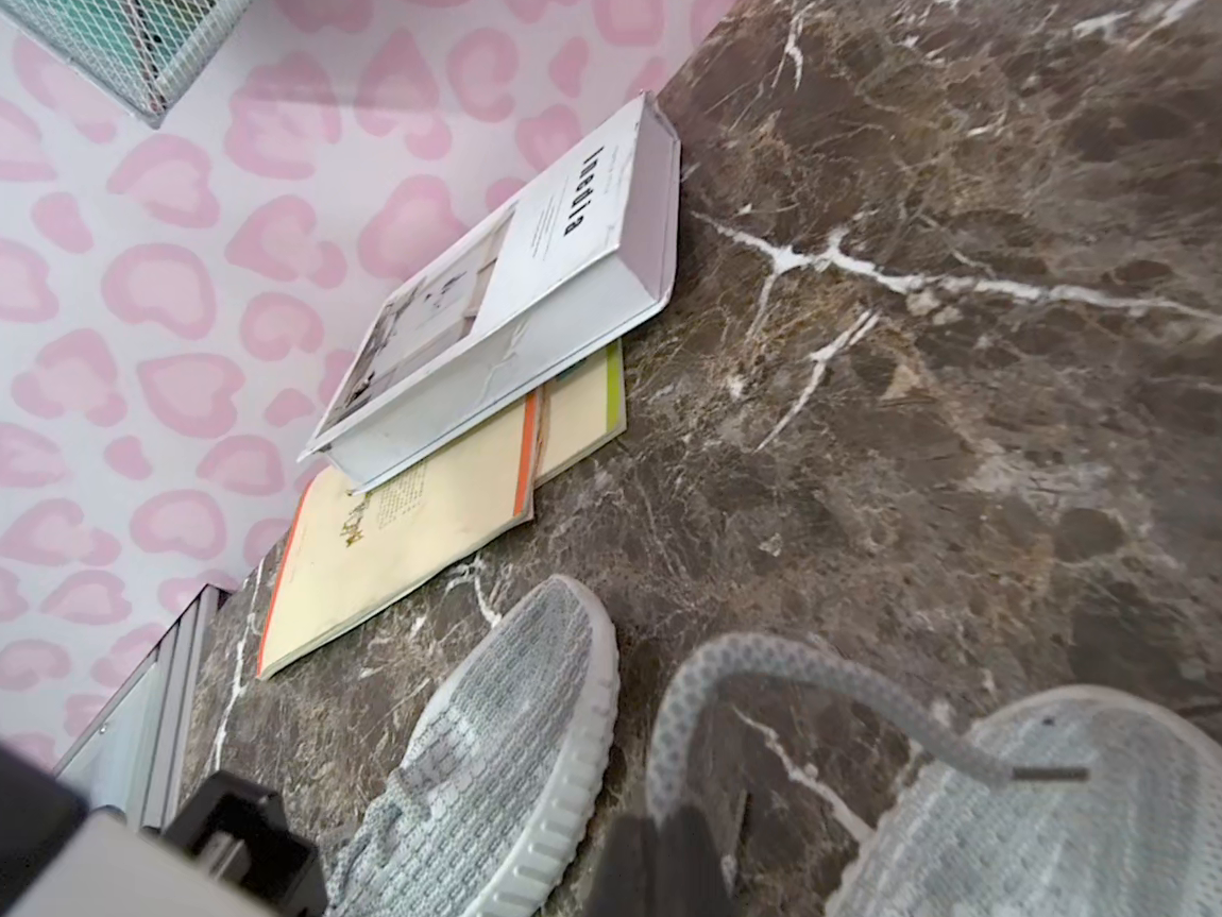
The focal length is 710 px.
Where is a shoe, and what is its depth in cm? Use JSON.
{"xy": [448, 869], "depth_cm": 24.4}
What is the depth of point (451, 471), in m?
0.434
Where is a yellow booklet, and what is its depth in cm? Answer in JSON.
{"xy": [370, 542], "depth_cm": 45.8}
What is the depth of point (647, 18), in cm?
55.8
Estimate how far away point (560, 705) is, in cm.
25.7
